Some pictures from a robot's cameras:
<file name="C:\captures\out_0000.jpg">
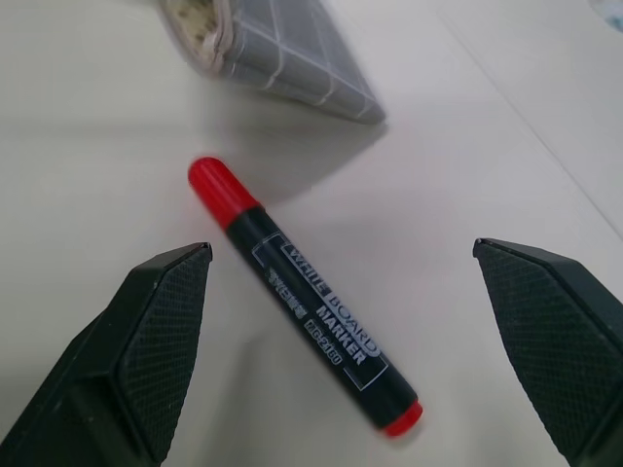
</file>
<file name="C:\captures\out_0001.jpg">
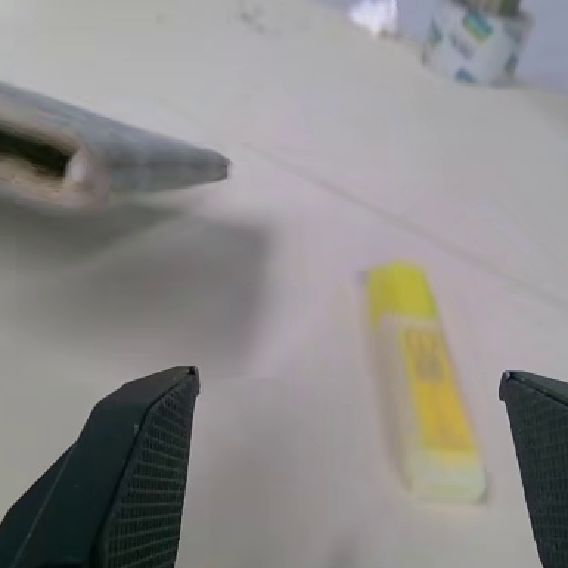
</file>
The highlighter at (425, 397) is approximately 2.8 centimeters in width.
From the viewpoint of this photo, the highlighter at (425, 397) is 19.4 centimeters away.
